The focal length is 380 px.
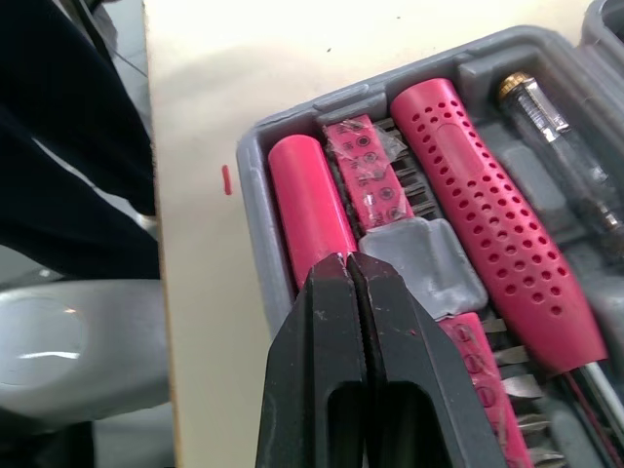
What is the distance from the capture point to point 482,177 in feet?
0.363

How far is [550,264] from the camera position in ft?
0.317

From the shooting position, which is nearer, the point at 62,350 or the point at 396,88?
the point at 396,88

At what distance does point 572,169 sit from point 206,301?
121 millimetres

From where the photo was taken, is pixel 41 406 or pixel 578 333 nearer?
pixel 578 333

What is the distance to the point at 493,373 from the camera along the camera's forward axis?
0.090m

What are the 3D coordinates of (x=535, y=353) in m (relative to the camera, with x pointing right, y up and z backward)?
(0.056, -0.029, -0.094)

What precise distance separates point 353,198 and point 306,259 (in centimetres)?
2.4

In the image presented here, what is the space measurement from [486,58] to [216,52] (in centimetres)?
12.5

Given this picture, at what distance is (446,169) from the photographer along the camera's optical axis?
11.7cm

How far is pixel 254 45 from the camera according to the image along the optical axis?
0.594 ft

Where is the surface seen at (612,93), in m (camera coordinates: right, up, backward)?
(0.088, 0.042, -0.109)

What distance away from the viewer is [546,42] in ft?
0.398

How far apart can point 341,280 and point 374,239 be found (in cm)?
3.3

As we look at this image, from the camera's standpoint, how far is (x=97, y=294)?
0.859 ft

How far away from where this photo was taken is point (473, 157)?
0.114m

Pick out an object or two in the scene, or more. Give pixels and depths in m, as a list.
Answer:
- smooth pink handle (310, 209): 0.115 m

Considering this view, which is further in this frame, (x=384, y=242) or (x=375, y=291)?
(x=384, y=242)
